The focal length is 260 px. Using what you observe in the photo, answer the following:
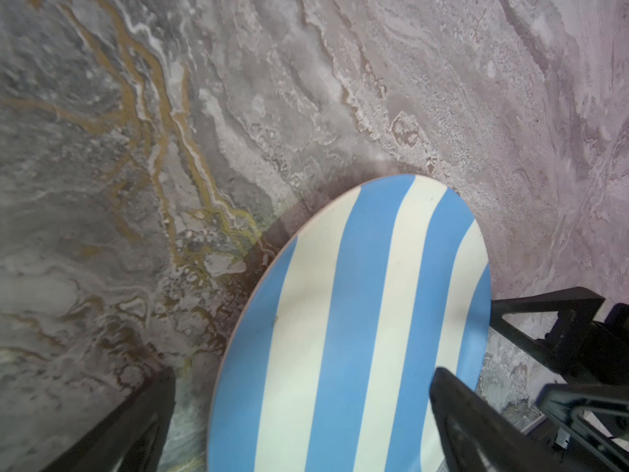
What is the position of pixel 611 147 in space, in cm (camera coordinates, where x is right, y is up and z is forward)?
(38.0, 10.6, 35.6)

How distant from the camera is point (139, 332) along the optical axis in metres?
0.088

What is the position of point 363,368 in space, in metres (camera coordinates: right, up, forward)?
(0.027, -0.068, 0.148)

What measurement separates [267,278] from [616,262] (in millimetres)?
625

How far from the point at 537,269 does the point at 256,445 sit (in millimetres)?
302

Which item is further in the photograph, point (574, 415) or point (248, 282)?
point (574, 415)

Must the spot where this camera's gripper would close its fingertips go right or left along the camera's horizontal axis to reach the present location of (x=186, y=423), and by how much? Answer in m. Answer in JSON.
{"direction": "left", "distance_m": 0.045}

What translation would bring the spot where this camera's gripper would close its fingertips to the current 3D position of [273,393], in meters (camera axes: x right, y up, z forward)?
(-0.013, -0.016, 0.022)

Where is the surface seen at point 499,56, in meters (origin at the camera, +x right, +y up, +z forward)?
(0.126, 0.115, 0.186)

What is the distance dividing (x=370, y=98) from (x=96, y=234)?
0.405 feet

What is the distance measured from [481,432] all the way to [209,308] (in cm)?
9.2

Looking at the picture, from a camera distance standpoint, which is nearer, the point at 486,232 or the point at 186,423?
the point at 186,423

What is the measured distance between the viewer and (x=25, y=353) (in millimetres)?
73

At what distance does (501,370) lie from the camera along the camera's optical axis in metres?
0.263

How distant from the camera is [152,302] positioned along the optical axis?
89 millimetres

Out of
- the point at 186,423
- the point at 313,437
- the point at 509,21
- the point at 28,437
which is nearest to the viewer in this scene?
the point at 28,437

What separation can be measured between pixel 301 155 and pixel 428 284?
0.113 m

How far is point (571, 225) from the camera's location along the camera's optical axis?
0.315 metres

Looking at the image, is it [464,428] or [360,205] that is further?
[360,205]

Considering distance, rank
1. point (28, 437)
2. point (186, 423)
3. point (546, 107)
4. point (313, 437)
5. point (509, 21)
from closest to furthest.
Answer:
point (28, 437) → point (186, 423) → point (313, 437) → point (509, 21) → point (546, 107)

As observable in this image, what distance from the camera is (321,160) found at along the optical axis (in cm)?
11.9

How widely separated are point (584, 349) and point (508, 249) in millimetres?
82

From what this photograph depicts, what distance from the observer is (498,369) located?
25.9 centimetres

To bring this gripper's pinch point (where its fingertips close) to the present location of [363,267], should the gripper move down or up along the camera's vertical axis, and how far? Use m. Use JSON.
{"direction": "up", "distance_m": 0.035}

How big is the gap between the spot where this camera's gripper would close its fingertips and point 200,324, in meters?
0.042

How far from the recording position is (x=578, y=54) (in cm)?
25.9

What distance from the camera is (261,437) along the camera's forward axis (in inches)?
4.59
